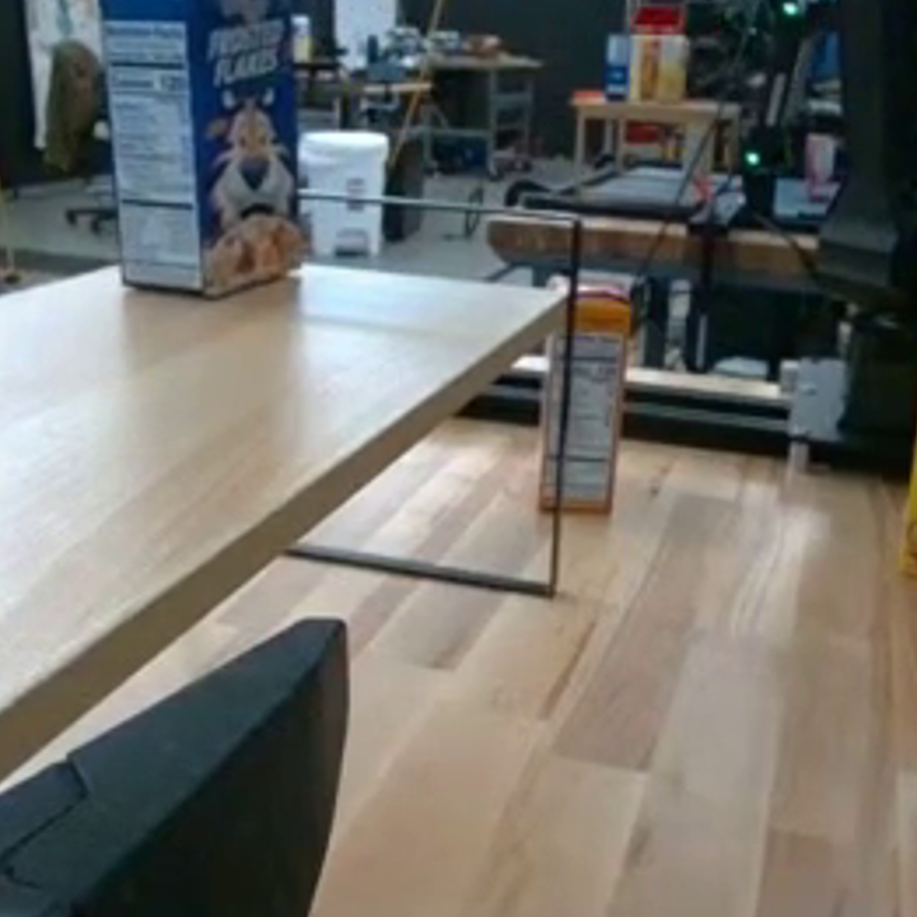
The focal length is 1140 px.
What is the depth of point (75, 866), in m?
0.06
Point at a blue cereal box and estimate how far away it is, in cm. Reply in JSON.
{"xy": [201, 68], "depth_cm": 41.6}
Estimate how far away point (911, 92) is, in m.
0.65
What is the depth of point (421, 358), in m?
0.38
